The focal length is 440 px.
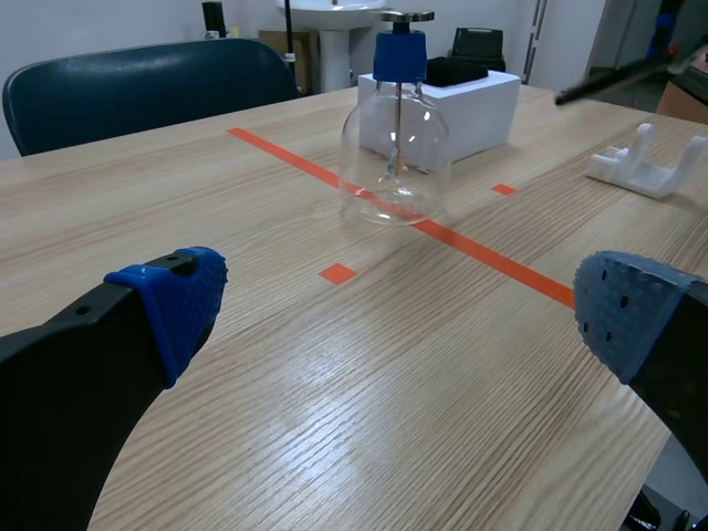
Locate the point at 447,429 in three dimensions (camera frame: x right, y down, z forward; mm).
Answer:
(43, 75, 208)

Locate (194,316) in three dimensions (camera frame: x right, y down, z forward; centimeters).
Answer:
(-3.6, 1.0, 9.7)

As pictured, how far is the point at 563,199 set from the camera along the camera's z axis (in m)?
0.41

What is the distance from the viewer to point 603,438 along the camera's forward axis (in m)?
0.21

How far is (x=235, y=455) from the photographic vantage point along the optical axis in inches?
7.64

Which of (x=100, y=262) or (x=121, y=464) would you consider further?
(x=100, y=262)

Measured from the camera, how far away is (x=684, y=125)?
620 mm

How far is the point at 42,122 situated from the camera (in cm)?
48.2

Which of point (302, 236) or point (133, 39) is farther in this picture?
point (133, 39)

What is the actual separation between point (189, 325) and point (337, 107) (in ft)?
1.96

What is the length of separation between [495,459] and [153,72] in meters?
0.61

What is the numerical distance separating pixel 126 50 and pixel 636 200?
0.64 m

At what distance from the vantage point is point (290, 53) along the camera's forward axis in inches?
75.72

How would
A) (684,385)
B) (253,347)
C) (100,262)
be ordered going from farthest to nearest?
1. (100,262)
2. (253,347)
3. (684,385)

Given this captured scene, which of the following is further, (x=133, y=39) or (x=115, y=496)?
(x=133, y=39)

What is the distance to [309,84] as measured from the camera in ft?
8.09

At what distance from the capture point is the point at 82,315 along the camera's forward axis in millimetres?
72

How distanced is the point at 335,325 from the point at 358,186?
0.14 meters

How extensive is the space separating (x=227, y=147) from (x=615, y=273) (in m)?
0.47

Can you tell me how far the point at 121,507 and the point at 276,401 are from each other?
0.251 ft

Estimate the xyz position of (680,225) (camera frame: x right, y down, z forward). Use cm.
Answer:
(28.4, -4.2, 37.8)

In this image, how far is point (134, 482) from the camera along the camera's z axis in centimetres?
18.2

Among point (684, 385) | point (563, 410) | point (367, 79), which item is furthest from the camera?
point (367, 79)
